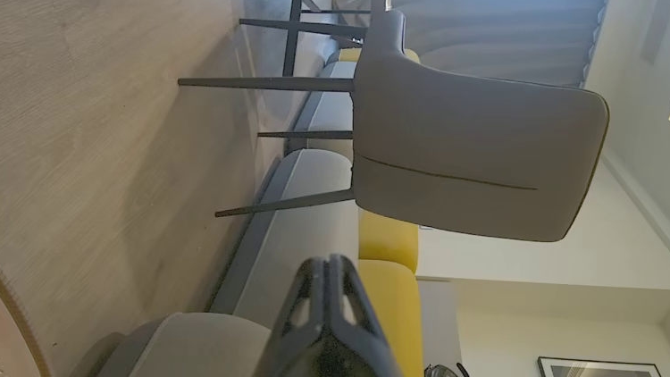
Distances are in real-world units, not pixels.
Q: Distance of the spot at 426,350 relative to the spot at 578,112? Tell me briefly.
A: Close to 163 centimetres.
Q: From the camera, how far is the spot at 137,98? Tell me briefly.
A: Roughly 87 centimetres from the viewpoint.
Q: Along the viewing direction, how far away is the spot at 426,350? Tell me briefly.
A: Depth: 219 centimetres.
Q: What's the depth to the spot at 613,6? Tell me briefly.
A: 333 centimetres or so.
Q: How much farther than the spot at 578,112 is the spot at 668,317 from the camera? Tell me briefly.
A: Around 171 centimetres, I think.
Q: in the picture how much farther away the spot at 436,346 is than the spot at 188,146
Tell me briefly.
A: Around 113 centimetres, I think.
